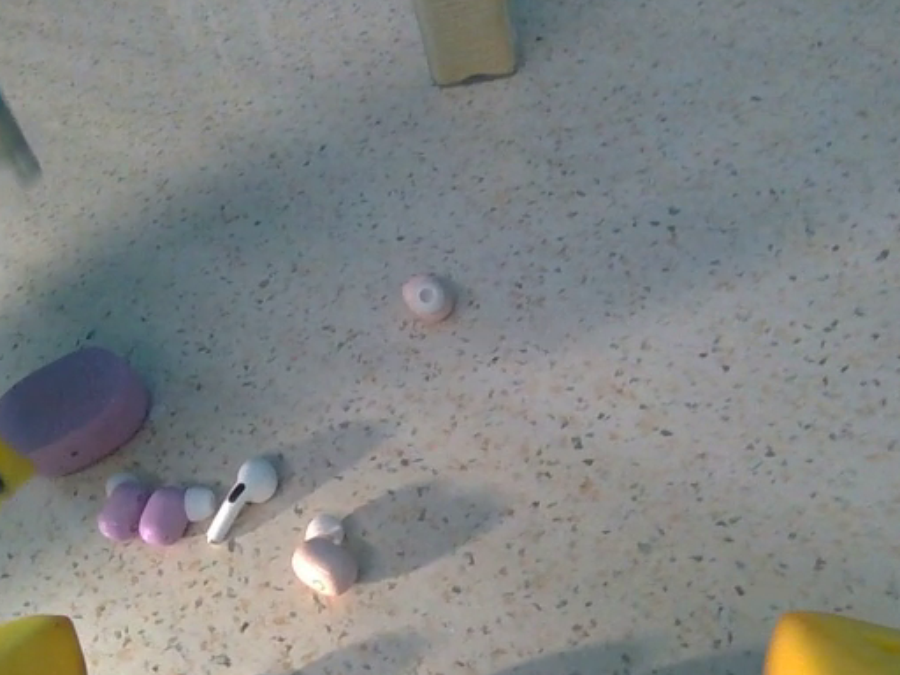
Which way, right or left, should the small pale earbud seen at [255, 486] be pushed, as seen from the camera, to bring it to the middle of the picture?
Right
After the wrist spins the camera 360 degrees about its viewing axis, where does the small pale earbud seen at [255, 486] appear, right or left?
Left
